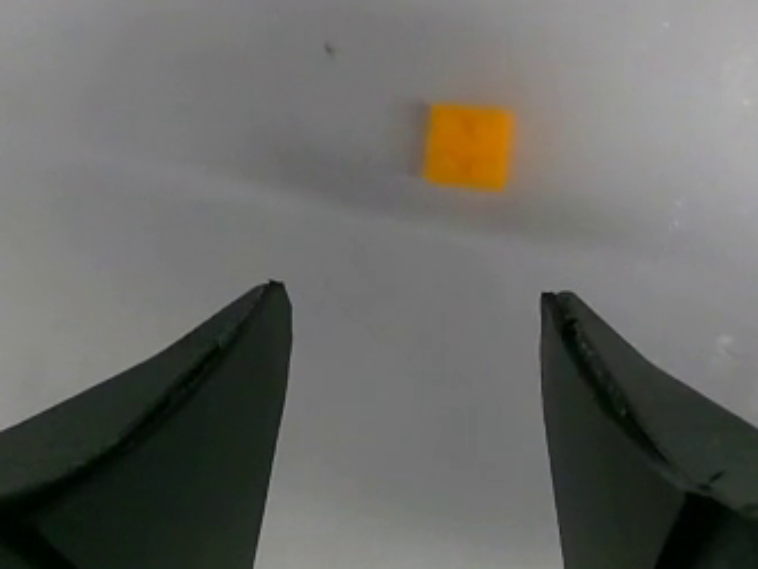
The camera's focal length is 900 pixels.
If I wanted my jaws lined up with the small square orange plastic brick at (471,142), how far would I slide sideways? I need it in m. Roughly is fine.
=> Right 0.01 meters.
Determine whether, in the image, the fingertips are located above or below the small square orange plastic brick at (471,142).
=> Below.
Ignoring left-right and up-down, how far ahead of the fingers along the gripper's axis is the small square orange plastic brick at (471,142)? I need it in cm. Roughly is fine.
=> 4 centimeters.
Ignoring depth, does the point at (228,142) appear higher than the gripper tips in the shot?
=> Yes.
